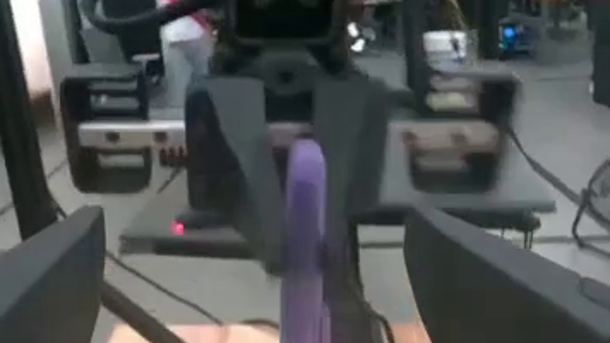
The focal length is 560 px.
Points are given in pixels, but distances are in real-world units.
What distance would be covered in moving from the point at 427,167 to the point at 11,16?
0.530 meters

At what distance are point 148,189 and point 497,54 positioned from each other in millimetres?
1266

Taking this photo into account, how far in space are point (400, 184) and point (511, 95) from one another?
59 mm

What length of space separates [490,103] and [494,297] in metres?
0.178

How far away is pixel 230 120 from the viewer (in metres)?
0.203

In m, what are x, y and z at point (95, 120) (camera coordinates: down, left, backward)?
(-0.022, 0.090, -0.226)

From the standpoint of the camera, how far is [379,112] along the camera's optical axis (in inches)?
8.71

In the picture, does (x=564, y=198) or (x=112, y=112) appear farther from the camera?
(x=564, y=198)

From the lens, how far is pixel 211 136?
21.0 centimetres

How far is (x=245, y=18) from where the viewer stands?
0.234 metres

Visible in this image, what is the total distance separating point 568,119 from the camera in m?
4.816

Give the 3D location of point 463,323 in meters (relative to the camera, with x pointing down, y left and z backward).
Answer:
(0.024, -0.024, -0.094)

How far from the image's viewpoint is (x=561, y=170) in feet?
12.472

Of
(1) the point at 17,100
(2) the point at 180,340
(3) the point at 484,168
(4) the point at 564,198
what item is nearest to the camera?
(3) the point at 484,168

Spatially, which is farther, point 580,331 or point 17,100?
point 17,100

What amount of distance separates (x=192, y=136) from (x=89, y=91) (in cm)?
5.0

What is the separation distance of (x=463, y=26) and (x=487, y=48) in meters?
0.076

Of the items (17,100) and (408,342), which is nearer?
(17,100)

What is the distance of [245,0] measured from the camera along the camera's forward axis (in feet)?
0.757

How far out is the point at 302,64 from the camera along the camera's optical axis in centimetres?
23.2

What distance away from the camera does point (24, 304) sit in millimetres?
64

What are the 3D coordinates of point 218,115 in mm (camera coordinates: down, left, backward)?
(-21, 33, -204)

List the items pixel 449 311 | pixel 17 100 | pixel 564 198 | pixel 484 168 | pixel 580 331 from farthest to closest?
pixel 564 198
pixel 17 100
pixel 484 168
pixel 449 311
pixel 580 331
